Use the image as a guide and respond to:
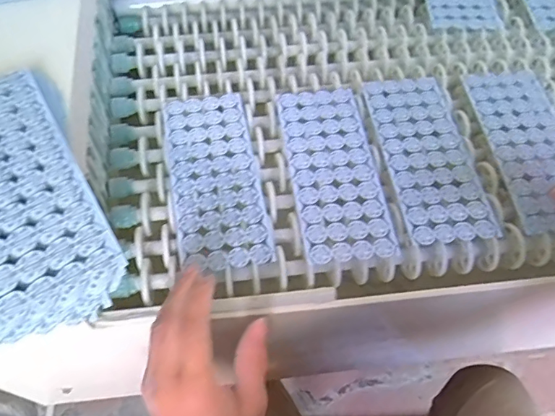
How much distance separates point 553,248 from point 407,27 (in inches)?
12.46

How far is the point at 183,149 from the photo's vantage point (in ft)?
1.54

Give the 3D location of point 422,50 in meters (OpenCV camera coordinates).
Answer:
(0.173, -0.188, 0.585)

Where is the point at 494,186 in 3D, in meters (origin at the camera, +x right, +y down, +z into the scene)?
(0.213, -0.021, 0.486)

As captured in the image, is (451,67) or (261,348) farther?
(451,67)

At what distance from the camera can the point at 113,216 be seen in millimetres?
445

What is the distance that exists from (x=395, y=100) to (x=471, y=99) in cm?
8.3

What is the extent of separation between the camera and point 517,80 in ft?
1.82

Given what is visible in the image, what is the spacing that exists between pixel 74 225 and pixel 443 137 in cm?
36.7

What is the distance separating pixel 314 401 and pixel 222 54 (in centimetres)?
97.5

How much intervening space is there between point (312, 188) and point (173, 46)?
0.27 metres

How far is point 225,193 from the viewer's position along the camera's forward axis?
44.7cm

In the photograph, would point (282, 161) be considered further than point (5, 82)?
Yes

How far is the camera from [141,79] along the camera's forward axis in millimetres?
540

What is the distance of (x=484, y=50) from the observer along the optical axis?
23.17 inches

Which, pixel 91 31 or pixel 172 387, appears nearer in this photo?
pixel 172 387

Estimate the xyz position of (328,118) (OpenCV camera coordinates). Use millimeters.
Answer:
(53, -94, 504)

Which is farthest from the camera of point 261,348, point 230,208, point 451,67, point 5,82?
point 451,67

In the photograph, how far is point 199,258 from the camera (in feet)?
1.35

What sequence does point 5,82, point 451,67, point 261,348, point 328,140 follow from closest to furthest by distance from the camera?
point 261,348
point 5,82
point 328,140
point 451,67

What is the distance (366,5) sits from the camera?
0.64 metres

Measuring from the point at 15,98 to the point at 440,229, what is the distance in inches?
14.68

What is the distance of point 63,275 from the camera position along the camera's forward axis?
0.28 meters
